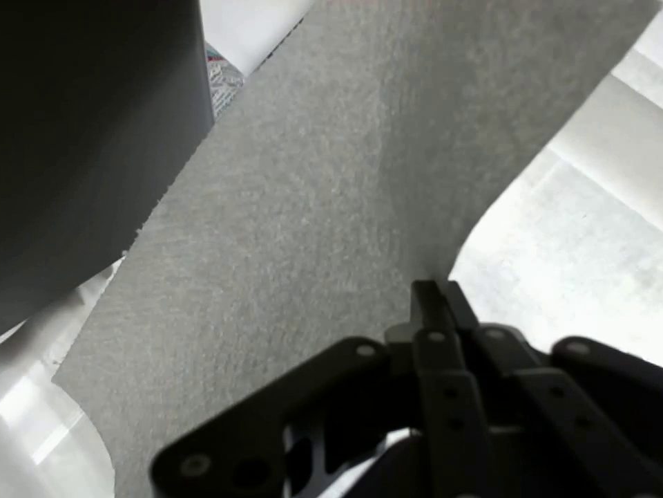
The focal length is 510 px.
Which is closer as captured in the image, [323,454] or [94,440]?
[323,454]

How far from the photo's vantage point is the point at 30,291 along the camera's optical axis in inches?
9.64

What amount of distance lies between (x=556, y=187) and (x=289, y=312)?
0.408m

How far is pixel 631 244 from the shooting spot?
0.489 meters

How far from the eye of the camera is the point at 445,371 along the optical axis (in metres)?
0.103

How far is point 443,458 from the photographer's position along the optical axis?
7.6 centimetres

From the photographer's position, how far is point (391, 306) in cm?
17.6

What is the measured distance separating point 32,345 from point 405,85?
2.030ft

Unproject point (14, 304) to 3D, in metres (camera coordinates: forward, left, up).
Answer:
(0.243, 0.149, -0.026)

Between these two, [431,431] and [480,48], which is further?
[480,48]

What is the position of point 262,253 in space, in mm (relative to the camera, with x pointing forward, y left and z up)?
(199, 27, -2)

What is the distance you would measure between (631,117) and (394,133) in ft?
1.371

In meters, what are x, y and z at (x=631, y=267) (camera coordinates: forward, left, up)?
(0.487, -0.294, -0.018)

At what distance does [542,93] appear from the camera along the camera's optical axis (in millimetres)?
145

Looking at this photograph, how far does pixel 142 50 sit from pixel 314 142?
0.073m

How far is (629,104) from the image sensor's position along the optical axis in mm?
479

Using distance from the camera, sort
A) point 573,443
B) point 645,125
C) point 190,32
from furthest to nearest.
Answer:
point 645,125, point 190,32, point 573,443

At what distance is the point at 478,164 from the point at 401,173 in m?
0.026

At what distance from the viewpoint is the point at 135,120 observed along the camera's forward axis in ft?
0.691

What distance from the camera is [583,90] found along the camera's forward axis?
0.461ft

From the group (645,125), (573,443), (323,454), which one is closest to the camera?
(573,443)

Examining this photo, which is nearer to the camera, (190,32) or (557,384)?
(557,384)

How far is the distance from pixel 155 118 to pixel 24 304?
0.115 meters
